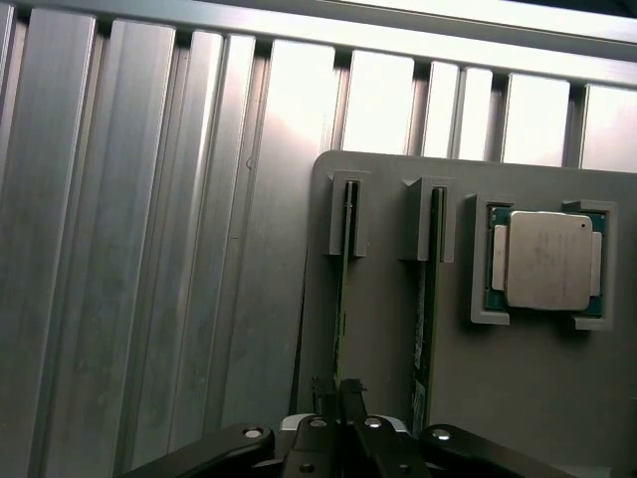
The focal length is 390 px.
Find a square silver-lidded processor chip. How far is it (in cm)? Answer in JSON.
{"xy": [549, 256], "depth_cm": 17.0}
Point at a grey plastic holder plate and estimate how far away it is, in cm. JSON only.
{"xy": [540, 385], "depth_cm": 18.2}
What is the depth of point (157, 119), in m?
0.19
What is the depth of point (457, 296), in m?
0.18
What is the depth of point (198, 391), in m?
0.18
